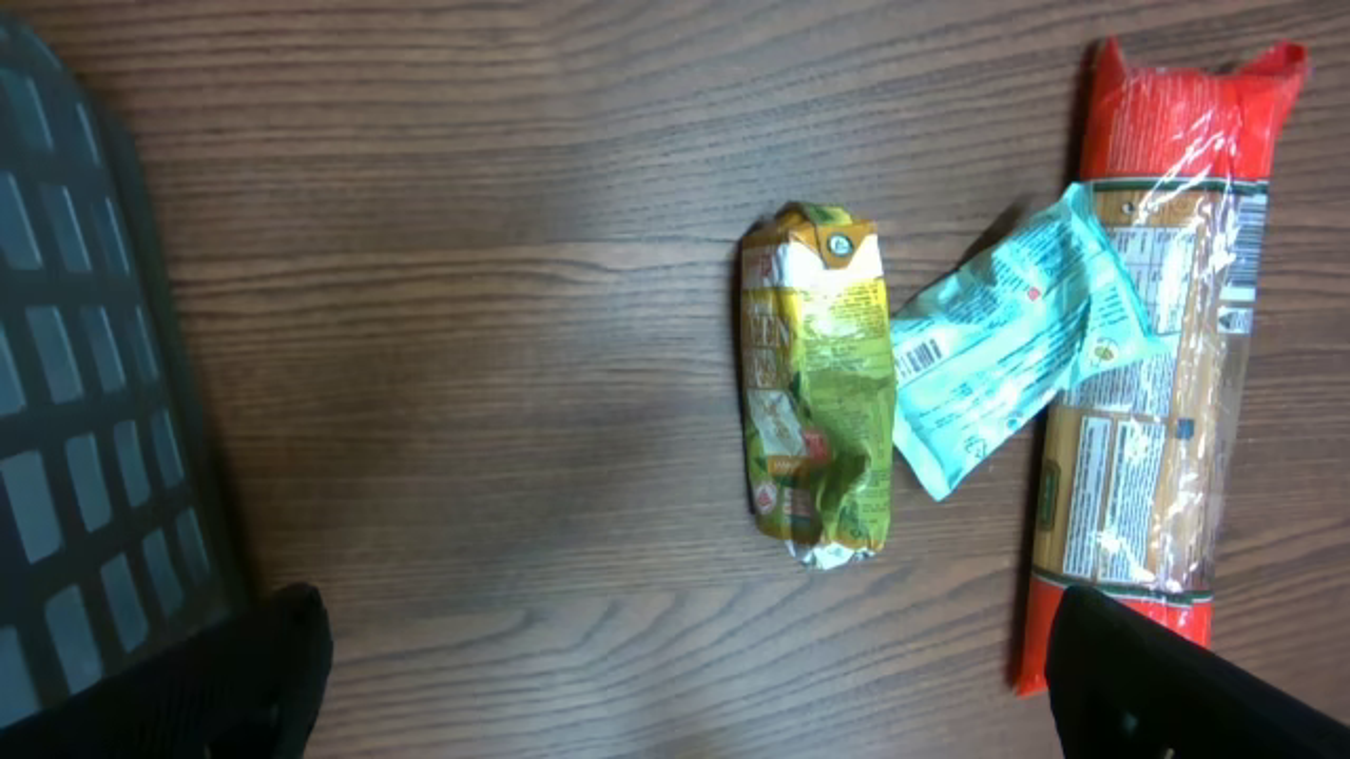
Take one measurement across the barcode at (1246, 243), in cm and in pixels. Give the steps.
True size ≈ 4.3 cm
Endpoints: (1238, 298), (1254, 196)
Apparent size = √((1254 - 1238)² + (298 - 196)²) = 103 px
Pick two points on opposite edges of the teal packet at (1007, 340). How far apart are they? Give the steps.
True size ≈ 7.2 cm
Endpoints: (959, 268), (1049, 401)
Apparent size = √((1049 - 959)² + (401 - 268)²) = 161 px
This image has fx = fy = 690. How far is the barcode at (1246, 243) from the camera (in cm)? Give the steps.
Distance from the camera = focal length · true size / apparent size = 690 · 4.3 / 103 = 28.8 cm
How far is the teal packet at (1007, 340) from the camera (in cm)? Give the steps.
Distance from the camera = focal length · true size / apparent size = 690 · 7.2 / 161 = 30.9 cm
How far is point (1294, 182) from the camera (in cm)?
33.1
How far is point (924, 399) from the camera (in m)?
0.30
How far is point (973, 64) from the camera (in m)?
0.30
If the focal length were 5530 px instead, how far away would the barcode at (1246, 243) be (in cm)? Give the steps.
Distance from the camera = focal length · true size / apparent size = 5530 · 4.3 / 103 = 230.9 cm
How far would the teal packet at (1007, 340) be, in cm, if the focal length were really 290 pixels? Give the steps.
Distance from the camera = focal length · true size / apparent size = 290 · 7.2 / 161 = 13.0 cm
